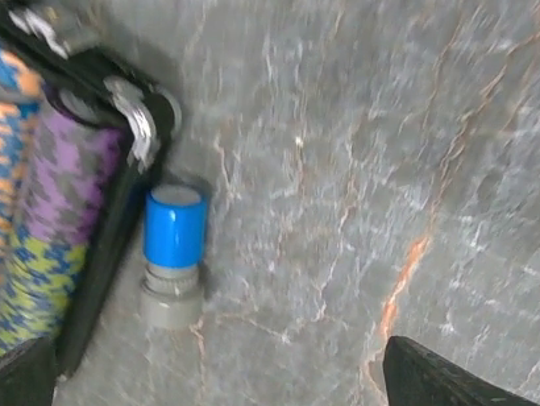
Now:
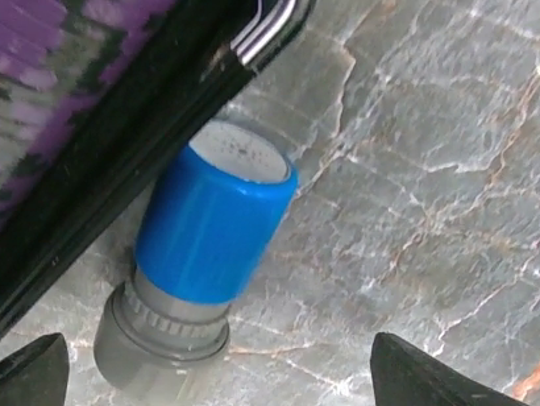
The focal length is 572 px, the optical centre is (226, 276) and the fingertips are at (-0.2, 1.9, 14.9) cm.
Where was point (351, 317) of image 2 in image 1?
[271, 287]
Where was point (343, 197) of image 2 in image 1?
[242, 216]
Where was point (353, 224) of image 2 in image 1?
[251, 230]
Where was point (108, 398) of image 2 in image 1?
[171, 357]
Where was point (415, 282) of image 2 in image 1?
[293, 261]
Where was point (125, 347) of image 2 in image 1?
[153, 303]
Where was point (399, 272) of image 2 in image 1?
[283, 256]
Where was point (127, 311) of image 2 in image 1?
[147, 281]
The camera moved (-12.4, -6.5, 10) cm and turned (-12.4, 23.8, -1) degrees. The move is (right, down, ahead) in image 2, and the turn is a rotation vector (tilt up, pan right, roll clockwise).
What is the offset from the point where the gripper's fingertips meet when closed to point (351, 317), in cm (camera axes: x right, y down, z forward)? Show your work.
Match in image 1: (271, 287)
Lens distortion: small
Corrected for the turn = (271, 287) rotated by (12.4, -23.8, 1) degrees = (24, 155)
Shift in x = 24 - 351 = -327 px
Pixels from centre = 24 - 226 = -202 px
Depth = (focal length × move right - pixels from centre × move ahead) / shift = (572 × (-12.4) - (-202) × 10) / (-327) = (-7092.8 - (-2020)) / (-327) = -5072.8 / (-327) = 15.5 cm
Right of the camera = (x - centre x) × depth / focal length = (351 - 226) × 15.5 / 572 = 3.4 cm
Down from the camera = (y - centre y) × depth / focal length = (317 - 276) × 15.5 / 572 = 1.1 cm
From the fingertips = (right, down, depth) - fingertips = (3.4, 1.1, 15.5) - (-0.2, 1.9, 14.9) = (3.6, -0.8, 0.6) cm
Between the fingers? maybe
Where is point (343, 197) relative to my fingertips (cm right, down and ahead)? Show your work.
Match in image 1: (242, 216)
Lens distortion: small
Corrected for the turn = (242, 216) rotated by (12.4, -23.8, 1) degrees = (-12, 71)
Shift in x = -12 - 343 = -355 px
Pixels from centre = -12 - 226 = -238 px
Depth = (focal length × move right - pixels from centre × move ahead) / shift = (572 × (-12.4) - (-238) × 10) / (-355) = (-7092.8 - (-2380)) / (-355) = -4712.8 / (-355) = 13.3 cm
Right of the camera = (x - centre x) × depth / focal length = (343 - 226) × 13.3 / 572 = 2.7 cm
Down from the camera = (y - centre y) × depth / focal length = (197 - 276) × 13.3 / 572 = -1.8 cm
From the fingertips = (right, down, depth) - fingertips = (2.7, -1.8, 13.3) - (-0.2, 1.9, 14.9) = (2.9, -3.7, -1.6) cm
Between the fingers? no
